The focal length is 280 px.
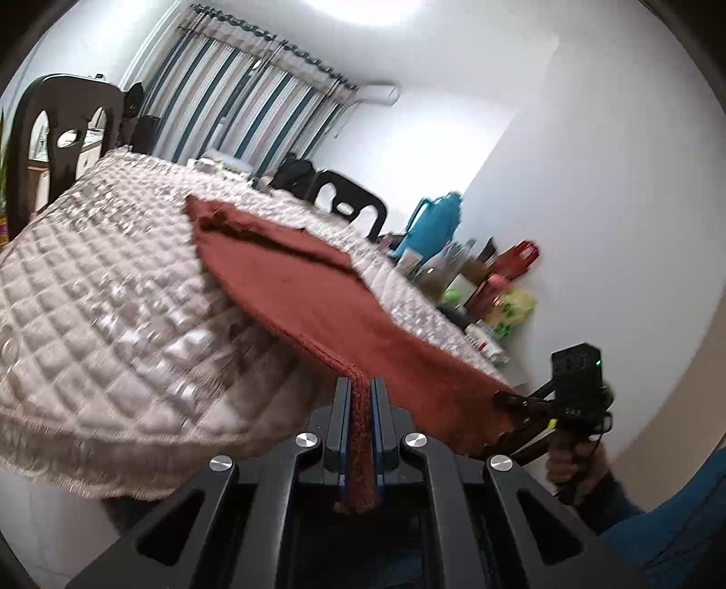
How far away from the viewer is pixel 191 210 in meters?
0.37

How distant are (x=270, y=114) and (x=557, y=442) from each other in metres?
4.79

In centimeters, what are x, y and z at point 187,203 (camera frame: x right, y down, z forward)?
(-29.0, -18.4, 38.2)

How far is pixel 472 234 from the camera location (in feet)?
3.66

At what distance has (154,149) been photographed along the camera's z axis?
8.973 ft

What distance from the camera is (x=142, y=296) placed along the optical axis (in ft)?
0.64

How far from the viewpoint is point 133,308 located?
17.9 cm

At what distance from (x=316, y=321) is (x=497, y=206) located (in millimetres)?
1080

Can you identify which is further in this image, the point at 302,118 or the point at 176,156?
the point at 302,118

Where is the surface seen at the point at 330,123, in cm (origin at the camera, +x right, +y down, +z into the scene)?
(-48.2, -320.4, 394.7)

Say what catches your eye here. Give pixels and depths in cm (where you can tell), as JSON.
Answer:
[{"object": "quilted worktop", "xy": [91, 281]}, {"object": "rust-red knitted garment", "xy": [313, 295], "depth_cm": 37.4}]

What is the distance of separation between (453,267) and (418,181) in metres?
2.07

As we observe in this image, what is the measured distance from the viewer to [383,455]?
3.04 inches

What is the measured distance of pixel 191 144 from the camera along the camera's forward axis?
3.06m

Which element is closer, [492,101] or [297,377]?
[297,377]

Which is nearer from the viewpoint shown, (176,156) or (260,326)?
(260,326)

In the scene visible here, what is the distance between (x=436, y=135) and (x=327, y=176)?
2361 mm

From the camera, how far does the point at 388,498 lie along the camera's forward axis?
0.215ft
